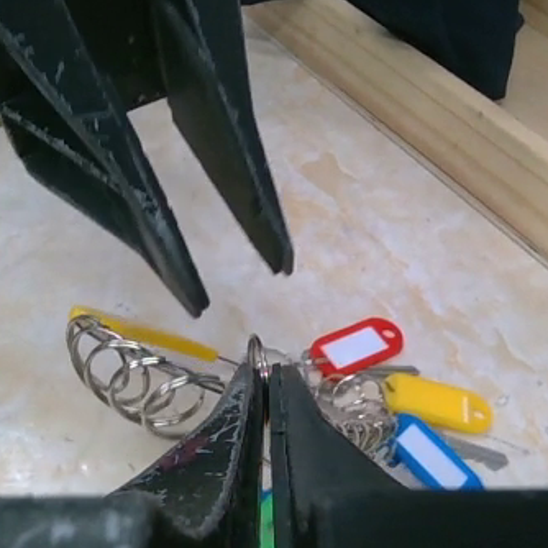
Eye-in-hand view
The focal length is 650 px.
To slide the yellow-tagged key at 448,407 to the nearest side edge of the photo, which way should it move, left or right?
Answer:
Right.
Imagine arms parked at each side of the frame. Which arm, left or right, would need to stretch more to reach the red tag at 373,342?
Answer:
Left.
